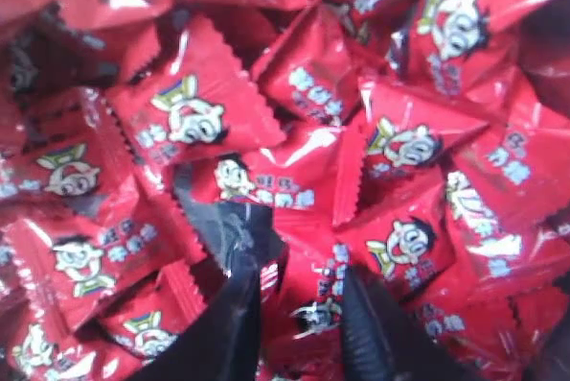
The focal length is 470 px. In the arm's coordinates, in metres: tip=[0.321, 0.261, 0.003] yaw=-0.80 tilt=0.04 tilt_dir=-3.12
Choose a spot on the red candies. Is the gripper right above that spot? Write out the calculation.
Red candies: pixel (196, 119)
Going straight down, the gripper lands at: (302, 300)
Error right in the image: about -0.023 m
Error up in the image: about 0.048 m
Image right, in the arm's axes = (cos(yaw), sin(yaw)) = (cos(-0.80), sin(-0.80)) = (0.697, -0.717)
Image up, in the arm's axes = (-sin(yaw), cos(yaw)) = (0.717, 0.697)
Move = error right * image right + error up * image up = -0.023 * (0.697, -0.717) + 0.048 * (0.717, 0.697) = (0.018, 0.050) m
Target = tip + move = (0.321, 0.261) + (0.018, 0.050) = (0.339, 0.311) m
Distance to move = sqrt(0.018^2 + 0.050^2) = 0.053 m
Lined up (within 0.02 m)? 0.053 >= 0.02, so no
